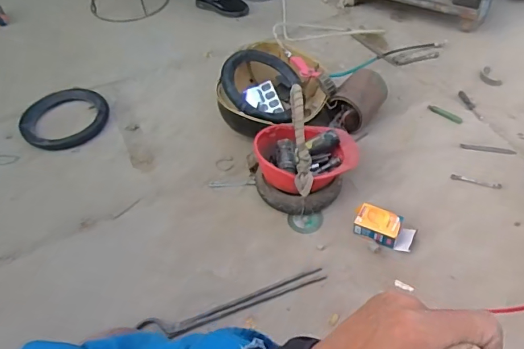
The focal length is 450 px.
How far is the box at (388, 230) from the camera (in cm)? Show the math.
Edge pixels: (355, 217), (413, 239)
True size across the line of sight ~ 15.9 cm
Size in the image = sqrt((413 - 355)**2 + (239 - 217)**2) = 62 px
Depth = focal length * true size / size in the image = 450 * 15.9 / 62 = 115.4 cm
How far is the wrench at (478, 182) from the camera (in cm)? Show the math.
Edge pixels: (450, 176), (502, 187)
True size across the line of sight ~ 15.3 cm
Size in the image = sqrt((502 - 450)**2 + (187 - 176)**2) = 53 px
Depth = focal length * true size / size in the image = 450 * 15.3 / 53 = 129.9 cm
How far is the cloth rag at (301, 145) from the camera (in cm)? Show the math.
Edge pixels: (298, 84), (304, 196)
True size across the line of sight ~ 27.6 cm
Size in the image = sqrt((304 - 298)**2 + (196 - 84)**2) = 112 px
Depth = focal length * true size / size in the image = 450 * 27.6 / 112 = 110.9 cm
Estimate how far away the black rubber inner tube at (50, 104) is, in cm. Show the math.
Edge pixels: (19, 131), (109, 107)
True size across the line of sight ~ 31.5 cm
Size in the image = sqrt((109 - 19)**2 + (131 - 107)**2) = 93 px
Depth = focal length * true size / size in the image = 450 * 31.5 / 93 = 152.4 cm
